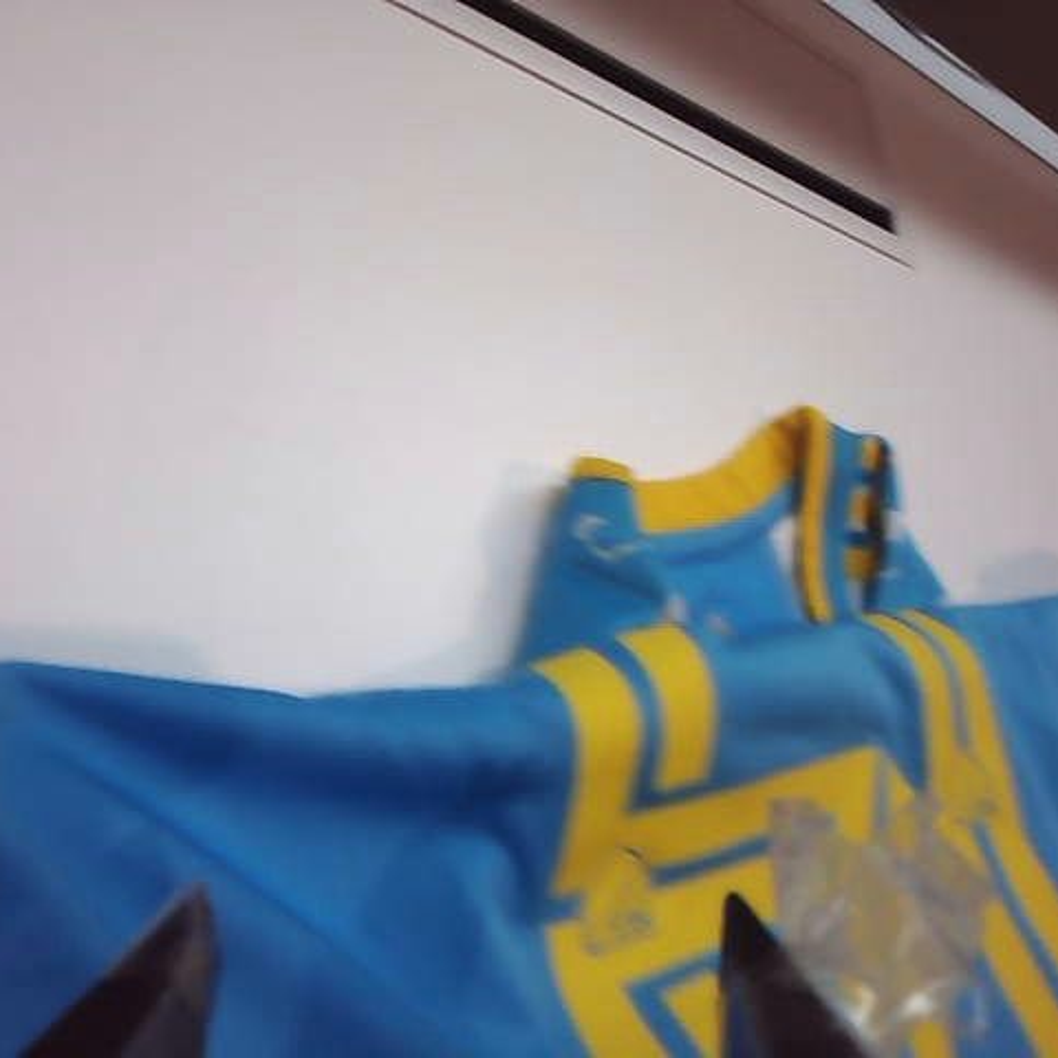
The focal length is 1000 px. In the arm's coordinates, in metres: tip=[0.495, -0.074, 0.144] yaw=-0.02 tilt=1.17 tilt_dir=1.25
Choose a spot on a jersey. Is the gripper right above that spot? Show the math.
Jersey: pixel (768, 541)
Going straight down, the gripper lands at: (138, 1025)
Gap right in the image ≈ 0.152 m
Gap up in the image ≈ 0.147 m
Image right, in the arm's axes = (cos(yaw), sin(yaw)) = (cos(-0.02), sin(-0.02)) = (1.000, -0.020)
Image up, in the arm's axes = (-sin(yaw), cos(yaw)) = (0.020, 1.000)
Move = gap right × image right + gap up × image up = 0.152 × (1.000, -0.020) + 0.147 × (0.020, 1.000) = (0.155, 0.144) m
Goal = tip + move = (0.495, -0.074) + (0.155, 0.144) = (0.650, 0.070) m
Length of the move = √(0.155² + 0.144²) = 0.212 m
Lined up (within 0.02 m)? 0.212 ≥ 0.02, so no
